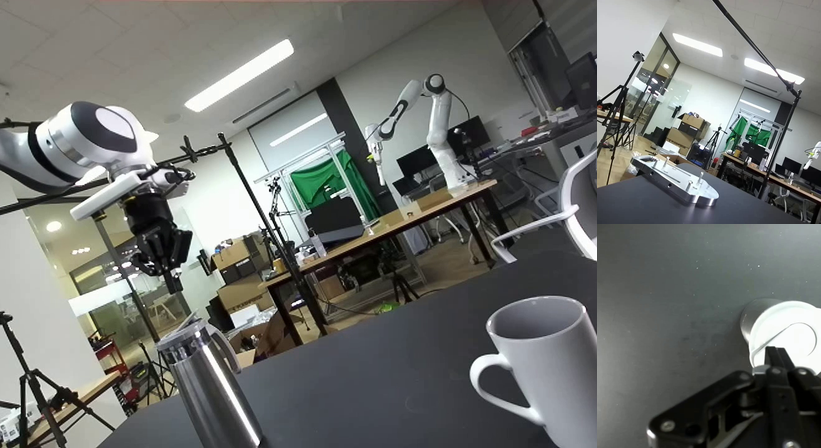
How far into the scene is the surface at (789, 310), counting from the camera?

Measured from the camera, the surface at (789, 310) is 218 mm away.

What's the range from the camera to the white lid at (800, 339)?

The camera is separated from the white lid at (800, 339) by 221 mm.

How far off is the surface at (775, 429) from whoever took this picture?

The surface at (775, 429) lies at roughly 73 mm from the camera.

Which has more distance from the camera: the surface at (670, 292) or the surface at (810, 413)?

Comparing the surface at (810, 413) with the surface at (670, 292), the object at greater depth is the surface at (670, 292).

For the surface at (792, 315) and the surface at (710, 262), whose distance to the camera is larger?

Between the surface at (792, 315) and the surface at (710, 262), the greater distance from the camera belongs to the surface at (710, 262).

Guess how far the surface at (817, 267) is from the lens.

Relative to the camera, the surface at (817, 267) sits at a depth of 432 mm.

